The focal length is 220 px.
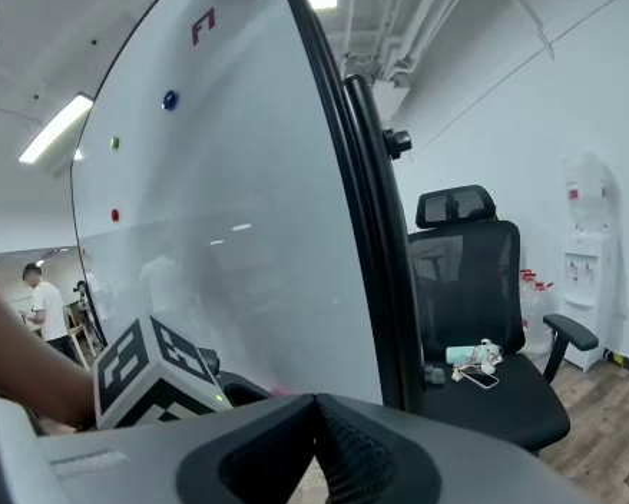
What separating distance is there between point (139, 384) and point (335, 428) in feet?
0.356

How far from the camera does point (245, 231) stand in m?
0.233

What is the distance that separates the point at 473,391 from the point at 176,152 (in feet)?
3.396

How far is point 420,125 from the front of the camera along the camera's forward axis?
268.1 cm

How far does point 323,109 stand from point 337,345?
0.222 meters

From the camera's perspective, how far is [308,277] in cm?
20.5

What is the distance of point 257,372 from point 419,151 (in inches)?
134.83

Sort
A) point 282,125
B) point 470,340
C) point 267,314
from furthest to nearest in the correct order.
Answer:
point 470,340
point 267,314
point 282,125

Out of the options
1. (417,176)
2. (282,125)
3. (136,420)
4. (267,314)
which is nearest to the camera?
(136,420)

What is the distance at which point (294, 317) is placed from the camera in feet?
0.718

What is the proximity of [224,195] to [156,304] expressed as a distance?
0.914 ft

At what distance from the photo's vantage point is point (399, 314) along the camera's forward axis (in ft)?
0.544

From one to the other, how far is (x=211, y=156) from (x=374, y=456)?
0.303m

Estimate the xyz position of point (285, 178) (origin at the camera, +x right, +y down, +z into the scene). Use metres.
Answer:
(-0.027, -0.071, 0.204)

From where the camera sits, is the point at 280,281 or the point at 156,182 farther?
the point at 156,182

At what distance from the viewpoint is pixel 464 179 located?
6.797 feet

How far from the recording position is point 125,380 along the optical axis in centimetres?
8.9

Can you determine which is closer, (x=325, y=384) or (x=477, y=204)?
(x=325, y=384)

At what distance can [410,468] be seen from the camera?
3.8 centimetres

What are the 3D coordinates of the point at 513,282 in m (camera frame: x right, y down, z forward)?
(0.861, 0.101, 0.731)

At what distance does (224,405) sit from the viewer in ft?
0.374

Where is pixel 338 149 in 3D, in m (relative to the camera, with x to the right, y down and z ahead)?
(0.020, -0.086, 0.176)

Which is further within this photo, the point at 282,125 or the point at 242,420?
the point at 282,125
